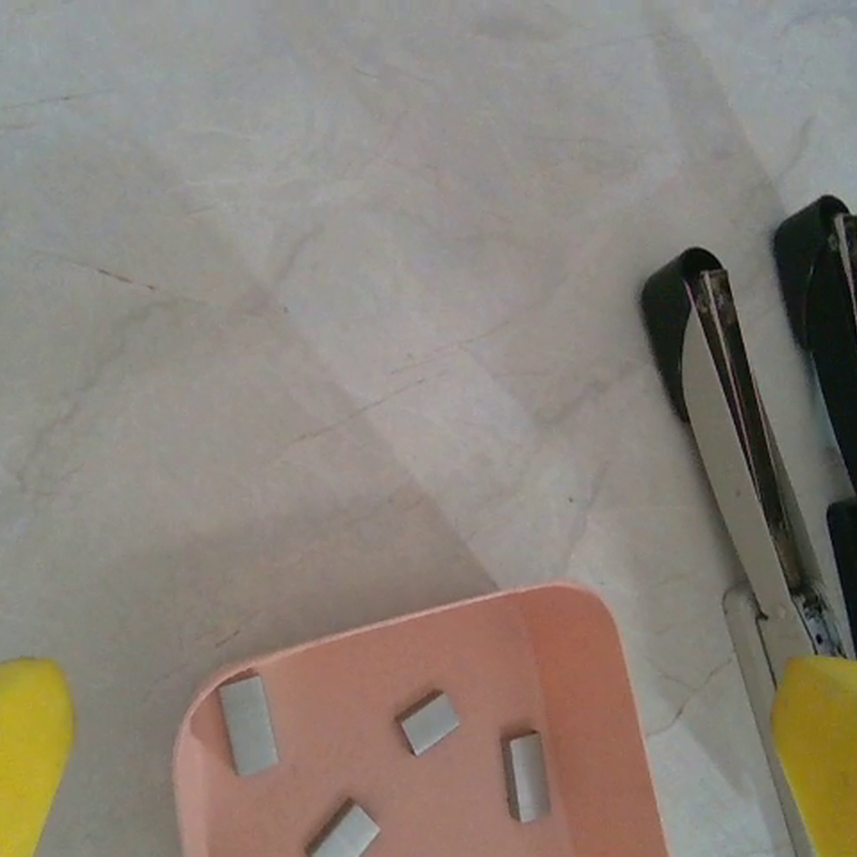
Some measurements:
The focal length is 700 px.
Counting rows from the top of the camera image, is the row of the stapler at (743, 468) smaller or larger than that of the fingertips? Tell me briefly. The row number is smaller for the stapler at (743, 468).
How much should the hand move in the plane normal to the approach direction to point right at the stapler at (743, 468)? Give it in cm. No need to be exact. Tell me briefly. You'd move 13 centimetres right and 6 centimetres down.
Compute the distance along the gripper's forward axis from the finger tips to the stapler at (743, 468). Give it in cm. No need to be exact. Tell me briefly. Estimated 17 centimetres.
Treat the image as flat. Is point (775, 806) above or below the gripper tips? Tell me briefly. Point (775, 806) appears below the gripper tips in the image.
